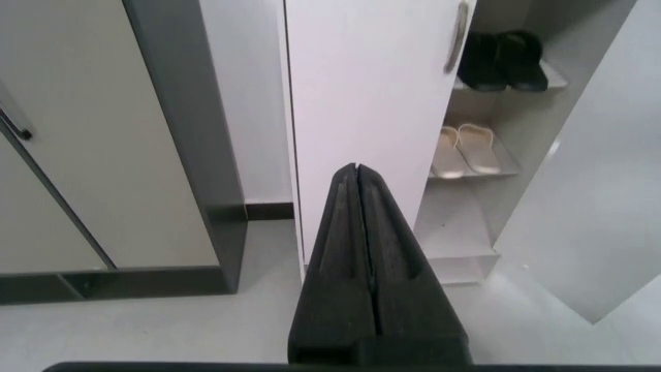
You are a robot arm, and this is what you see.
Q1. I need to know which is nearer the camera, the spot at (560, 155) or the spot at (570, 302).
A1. spot at (560, 155)

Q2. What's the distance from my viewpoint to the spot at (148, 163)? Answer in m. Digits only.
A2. 0.578

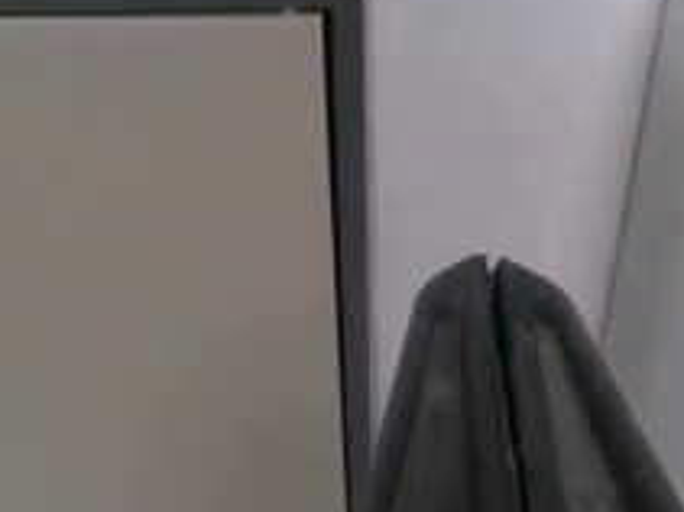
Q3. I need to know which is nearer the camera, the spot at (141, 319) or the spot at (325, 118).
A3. spot at (325, 118)

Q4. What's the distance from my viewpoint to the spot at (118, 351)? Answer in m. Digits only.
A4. 0.409

